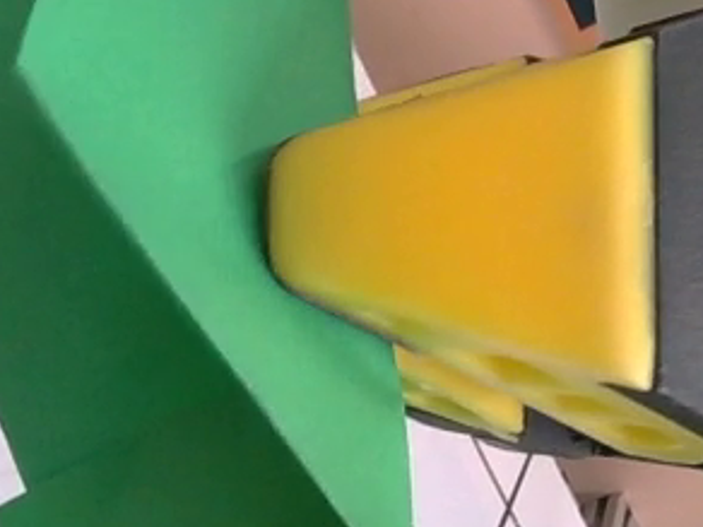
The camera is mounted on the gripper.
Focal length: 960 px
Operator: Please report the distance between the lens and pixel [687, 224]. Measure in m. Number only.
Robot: 0.081
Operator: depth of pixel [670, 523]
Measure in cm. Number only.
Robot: 69.0
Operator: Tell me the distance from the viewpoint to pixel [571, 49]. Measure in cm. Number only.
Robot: 59.6
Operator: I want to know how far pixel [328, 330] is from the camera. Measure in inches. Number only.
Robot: 3.6
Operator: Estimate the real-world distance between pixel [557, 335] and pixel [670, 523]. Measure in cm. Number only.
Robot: 67.5
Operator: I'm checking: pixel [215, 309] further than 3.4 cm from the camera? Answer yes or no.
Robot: Yes.
